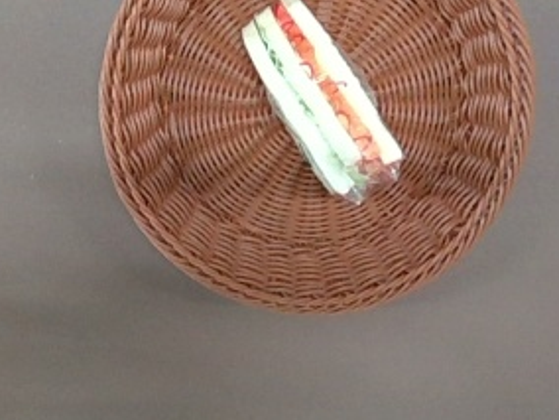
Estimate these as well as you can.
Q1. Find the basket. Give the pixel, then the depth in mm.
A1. (193, 210), 570 mm

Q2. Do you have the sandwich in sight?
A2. yes

